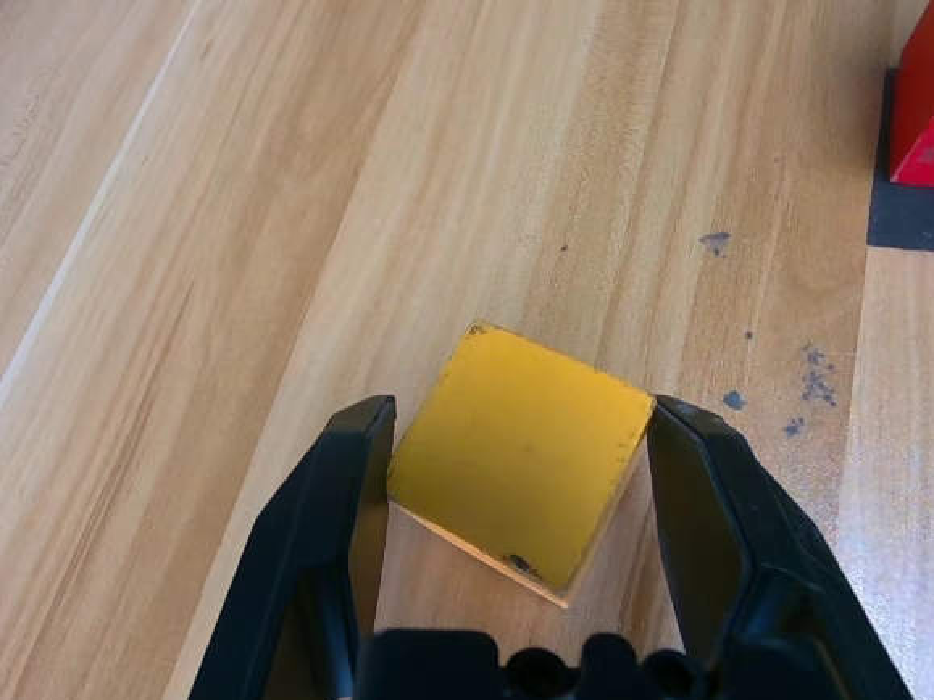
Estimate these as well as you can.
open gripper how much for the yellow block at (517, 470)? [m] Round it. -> About 0.04 meters
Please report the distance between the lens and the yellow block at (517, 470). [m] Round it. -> About 0.12 meters
